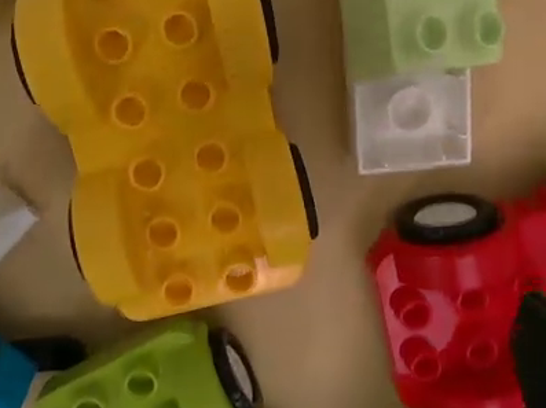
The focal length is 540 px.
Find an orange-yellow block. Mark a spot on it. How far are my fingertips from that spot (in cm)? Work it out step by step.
Where the fingertips would meet: at (249, 326), depth ≈ 9.5 cm
Orange-yellow block: at (142, 37), depth ≈ 12.9 cm
Ahead = object depth − fingertip depth = 12.9 − 9.5 = 3.4 cm
Right of the fingertips ≈ -2.6 cm
Down from the fingertips ≈ -5.7 cm
Straight-line distance = √(ahead² + right² + down²) = √(3.4² + (-2.6)² + (-5.7)²) = 7.1 cm
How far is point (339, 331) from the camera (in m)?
0.17
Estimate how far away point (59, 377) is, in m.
0.16
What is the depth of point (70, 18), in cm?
12.4
